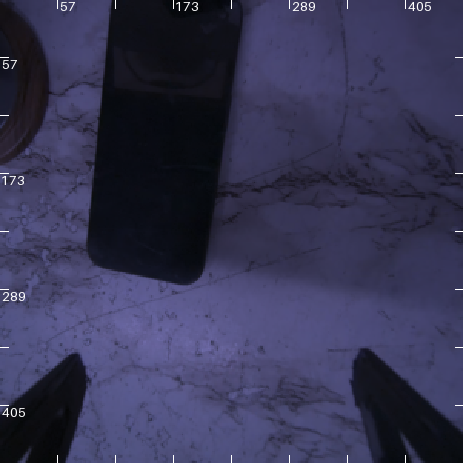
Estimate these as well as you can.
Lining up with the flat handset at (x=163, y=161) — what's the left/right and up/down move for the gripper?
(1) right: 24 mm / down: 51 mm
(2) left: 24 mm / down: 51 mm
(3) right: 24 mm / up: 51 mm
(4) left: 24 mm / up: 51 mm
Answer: (4)
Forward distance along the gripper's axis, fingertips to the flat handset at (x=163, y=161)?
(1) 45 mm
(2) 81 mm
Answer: (2)
